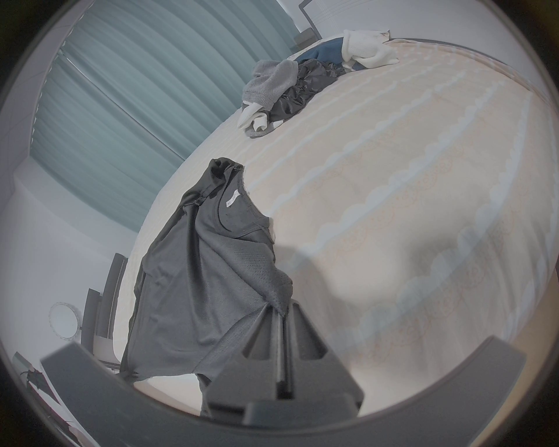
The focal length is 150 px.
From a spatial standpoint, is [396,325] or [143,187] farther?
[143,187]

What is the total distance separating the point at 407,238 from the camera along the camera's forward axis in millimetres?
88

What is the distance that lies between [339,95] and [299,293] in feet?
1.19

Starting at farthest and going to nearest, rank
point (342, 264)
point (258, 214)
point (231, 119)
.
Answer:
point (231, 119)
point (258, 214)
point (342, 264)

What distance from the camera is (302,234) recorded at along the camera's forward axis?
5.61 inches

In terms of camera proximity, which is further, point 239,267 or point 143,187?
point 143,187

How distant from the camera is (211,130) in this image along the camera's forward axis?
1.29 meters

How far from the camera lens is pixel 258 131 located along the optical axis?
0.32 meters

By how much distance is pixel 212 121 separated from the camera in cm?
122.3

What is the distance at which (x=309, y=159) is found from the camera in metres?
0.19

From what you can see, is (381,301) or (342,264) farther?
(342,264)

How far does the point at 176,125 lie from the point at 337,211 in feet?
5.71

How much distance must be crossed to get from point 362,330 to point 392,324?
0.02m

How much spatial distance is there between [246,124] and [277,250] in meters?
0.32

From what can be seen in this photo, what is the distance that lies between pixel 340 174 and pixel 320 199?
0.04 m

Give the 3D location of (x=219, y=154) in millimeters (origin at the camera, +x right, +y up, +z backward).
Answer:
(-204, 237, -467)

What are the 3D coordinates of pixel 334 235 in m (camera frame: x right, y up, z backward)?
(0.047, -0.010, -0.124)

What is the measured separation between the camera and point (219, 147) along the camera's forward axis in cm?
53.2

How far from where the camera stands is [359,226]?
115mm

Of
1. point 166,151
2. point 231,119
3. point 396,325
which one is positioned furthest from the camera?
point 166,151

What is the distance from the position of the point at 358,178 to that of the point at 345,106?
178mm

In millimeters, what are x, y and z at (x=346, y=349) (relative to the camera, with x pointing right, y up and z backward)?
(45, -84, -77)

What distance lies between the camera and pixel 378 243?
10.0 cm
